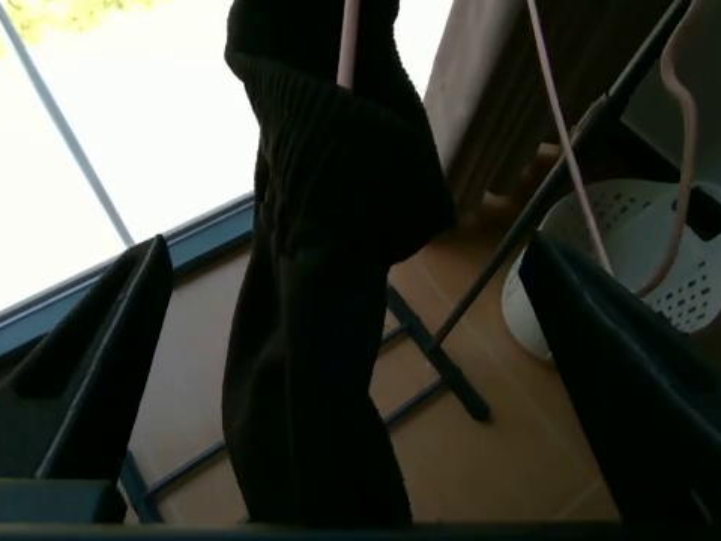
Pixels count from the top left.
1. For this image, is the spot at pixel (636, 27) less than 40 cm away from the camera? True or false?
False
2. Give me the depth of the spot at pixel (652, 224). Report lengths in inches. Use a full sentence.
From the viewpoint of this photo, the spot at pixel (652, 224) is 47.4 in away.
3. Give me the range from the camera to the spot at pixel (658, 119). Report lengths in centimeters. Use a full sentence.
The spot at pixel (658, 119) appears at a camera distance of 155.5 cm.
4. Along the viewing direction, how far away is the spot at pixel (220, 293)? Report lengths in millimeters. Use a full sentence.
In camera coordinates, the spot at pixel (220, 293) has a depth of 1286 mm.
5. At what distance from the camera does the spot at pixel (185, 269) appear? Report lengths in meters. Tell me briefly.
The depth of the spot at pixel (185, 269) is 1.295 m.
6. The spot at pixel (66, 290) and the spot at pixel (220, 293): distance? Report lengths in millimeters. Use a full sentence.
As the crow flies, the spot at pixel (66, 290) to the spot at pixel (220, 293) is 405 mm.
